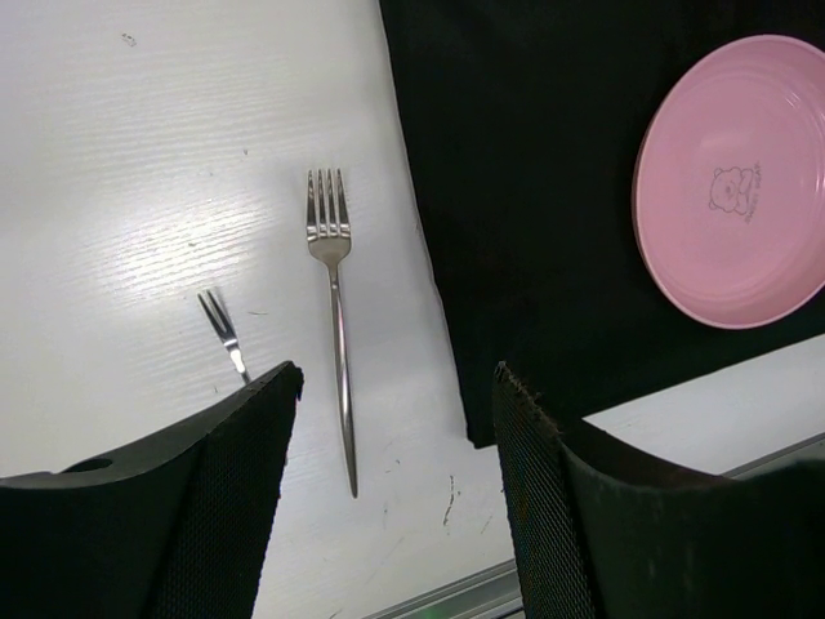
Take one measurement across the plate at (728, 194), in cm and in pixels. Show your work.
Physical size ≈ 19.4 cm
Edge pixels: (728, 44), (728, 328)
Size in the image = 328 − 44 = 284 px
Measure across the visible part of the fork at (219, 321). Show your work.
Physical size ≈ 5.3 cm
Edge pixels: (204, 293), (245, 367)
Size in the image = √((245 − 204)² + (367 − 293)²) = 85 px
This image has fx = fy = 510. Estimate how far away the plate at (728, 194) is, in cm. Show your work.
Depth = focal length × physical size / size in the image = 510 × 19.4 / 284 = 34.8 cm
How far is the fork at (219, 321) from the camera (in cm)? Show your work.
Depth = focal length × physical size / size in the image = 510 × 5.3 / 85 = 31.8 cm
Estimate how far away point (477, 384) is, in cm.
35.3
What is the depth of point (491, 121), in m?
0.322
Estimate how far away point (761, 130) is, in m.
0.366
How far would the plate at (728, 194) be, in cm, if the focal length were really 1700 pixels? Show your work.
Depth = focal length × physical size / size in the image = 1700 × 19.4 / 284 = 116.1 cm
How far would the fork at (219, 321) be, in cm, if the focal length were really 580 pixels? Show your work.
Depth = focal length × physical size / size in the image = 580 × 5.3 / 85 = 36.2 cm
